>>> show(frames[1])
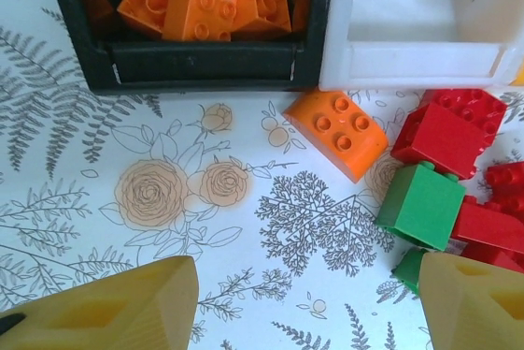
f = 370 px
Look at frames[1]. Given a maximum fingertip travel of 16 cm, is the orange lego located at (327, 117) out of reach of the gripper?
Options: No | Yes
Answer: No
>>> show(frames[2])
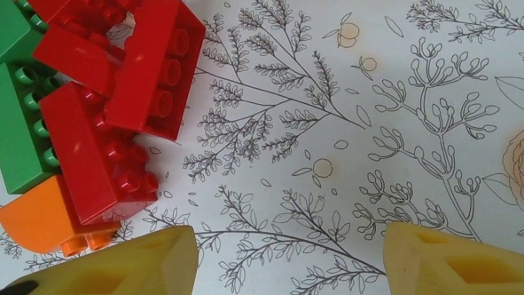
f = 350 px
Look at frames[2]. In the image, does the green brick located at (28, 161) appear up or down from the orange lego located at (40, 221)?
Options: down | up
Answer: up
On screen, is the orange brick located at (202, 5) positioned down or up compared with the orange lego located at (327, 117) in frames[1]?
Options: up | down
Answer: up
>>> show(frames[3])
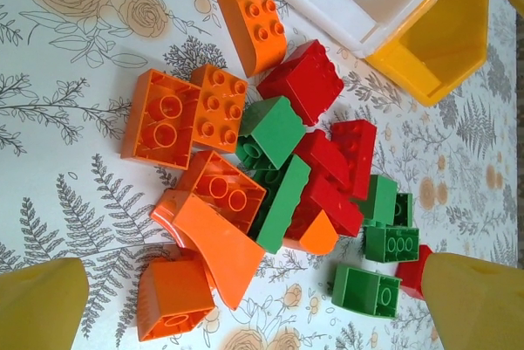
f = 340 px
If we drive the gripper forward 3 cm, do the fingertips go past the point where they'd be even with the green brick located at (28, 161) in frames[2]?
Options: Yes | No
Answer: No
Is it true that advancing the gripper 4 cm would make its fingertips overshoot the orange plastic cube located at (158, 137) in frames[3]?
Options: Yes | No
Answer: No
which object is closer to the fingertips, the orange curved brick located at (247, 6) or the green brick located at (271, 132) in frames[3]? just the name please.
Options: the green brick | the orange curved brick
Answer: the green brick
